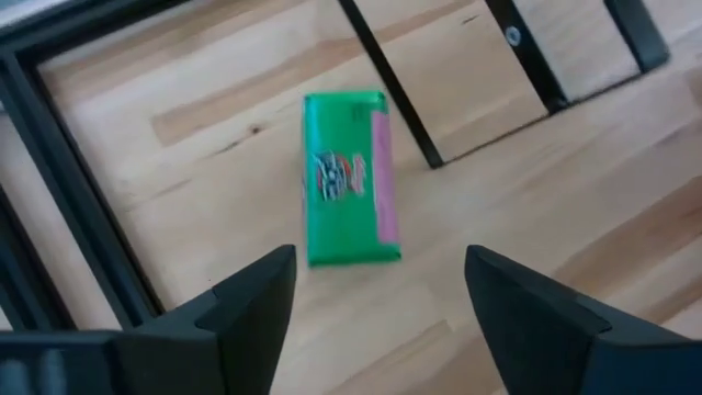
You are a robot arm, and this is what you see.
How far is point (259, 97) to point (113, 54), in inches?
Around 4.3 inches.

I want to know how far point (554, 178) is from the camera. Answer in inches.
Around 11.4 inches.

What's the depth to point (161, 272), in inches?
Around 9.9 inches.

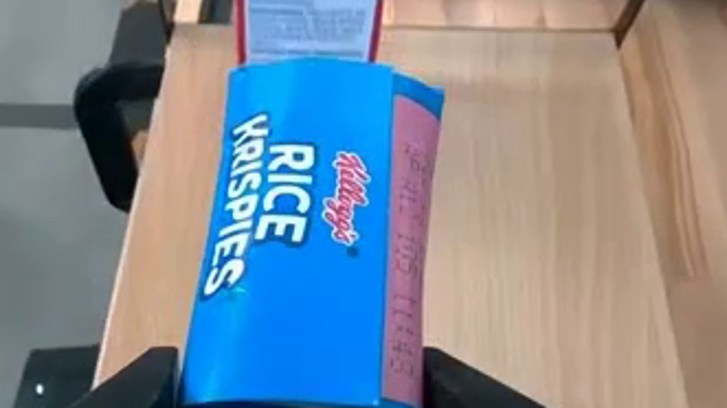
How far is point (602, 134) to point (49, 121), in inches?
Around 59.9 inches.

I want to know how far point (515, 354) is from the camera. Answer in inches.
Around 9.9 inches.

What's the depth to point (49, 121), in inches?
Around 62.0 inches.

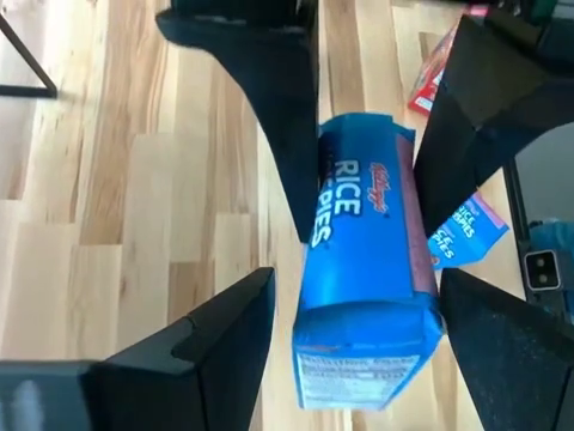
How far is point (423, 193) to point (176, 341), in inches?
Around 3.2 inches.

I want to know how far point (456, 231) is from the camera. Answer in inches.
Around 12.6 inches.

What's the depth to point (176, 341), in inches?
Around 2.6 inches.

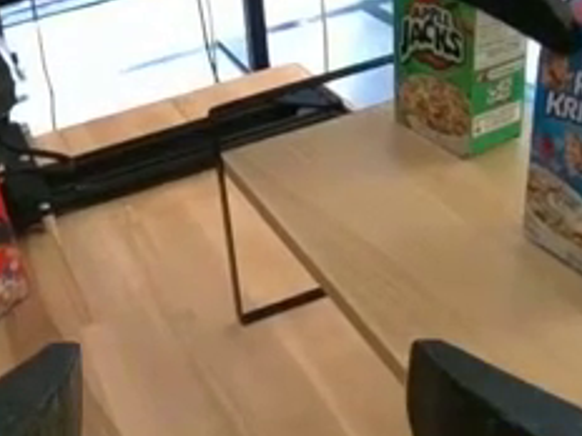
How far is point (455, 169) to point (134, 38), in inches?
Around 117.5 inches.

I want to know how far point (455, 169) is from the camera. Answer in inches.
Around 20.0 inches.

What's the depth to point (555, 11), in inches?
Around 14.5 inches.

